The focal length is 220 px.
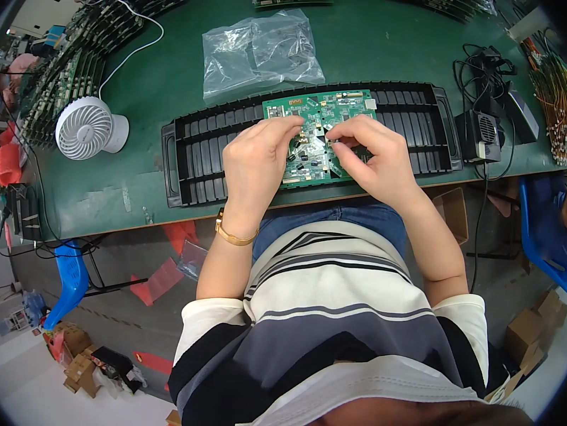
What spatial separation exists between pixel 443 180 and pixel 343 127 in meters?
0.199

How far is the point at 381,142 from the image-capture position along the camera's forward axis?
18.2 cm

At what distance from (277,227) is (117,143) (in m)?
0.368

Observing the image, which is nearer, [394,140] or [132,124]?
[394,140]

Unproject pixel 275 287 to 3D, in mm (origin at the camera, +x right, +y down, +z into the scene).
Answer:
(-11, 98, 276)

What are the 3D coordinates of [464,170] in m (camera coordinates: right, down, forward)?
(0.307, -0.070, 0.268)

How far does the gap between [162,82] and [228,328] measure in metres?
0.416

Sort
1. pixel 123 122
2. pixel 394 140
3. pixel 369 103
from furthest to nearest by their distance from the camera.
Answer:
pixel 123 122
pixel 369 103
pixel 394 140

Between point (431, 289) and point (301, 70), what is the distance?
1.270 feet

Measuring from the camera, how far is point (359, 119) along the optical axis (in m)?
0.192

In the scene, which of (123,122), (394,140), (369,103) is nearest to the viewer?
(394,140)

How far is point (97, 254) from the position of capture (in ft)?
4.063

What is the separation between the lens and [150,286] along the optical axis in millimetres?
1228

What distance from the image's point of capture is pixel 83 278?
748mm

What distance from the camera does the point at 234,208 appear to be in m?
0.230

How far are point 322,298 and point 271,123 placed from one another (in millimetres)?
203

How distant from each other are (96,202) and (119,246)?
3.818 ft

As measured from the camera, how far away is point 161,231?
3.763 feet

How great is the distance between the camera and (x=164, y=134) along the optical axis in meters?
0.297

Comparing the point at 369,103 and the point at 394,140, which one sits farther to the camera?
the point at 369,103

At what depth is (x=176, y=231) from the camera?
111.0 cm

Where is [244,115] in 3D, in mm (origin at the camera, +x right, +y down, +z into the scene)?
(-57, -144, 297)
